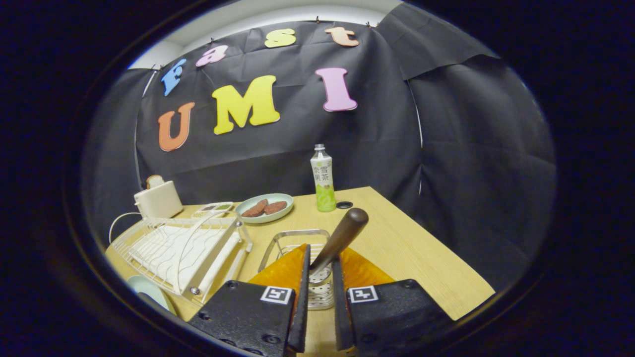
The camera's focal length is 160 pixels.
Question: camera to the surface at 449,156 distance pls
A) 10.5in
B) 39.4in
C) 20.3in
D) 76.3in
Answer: C

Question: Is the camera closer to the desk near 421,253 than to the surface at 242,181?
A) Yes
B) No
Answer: A

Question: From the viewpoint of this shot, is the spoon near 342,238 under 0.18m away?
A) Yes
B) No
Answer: A

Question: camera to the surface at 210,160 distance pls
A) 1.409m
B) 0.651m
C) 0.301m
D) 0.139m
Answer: B

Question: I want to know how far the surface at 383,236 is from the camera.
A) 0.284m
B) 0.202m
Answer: A

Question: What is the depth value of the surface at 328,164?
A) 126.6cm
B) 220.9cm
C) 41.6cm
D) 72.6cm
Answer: C

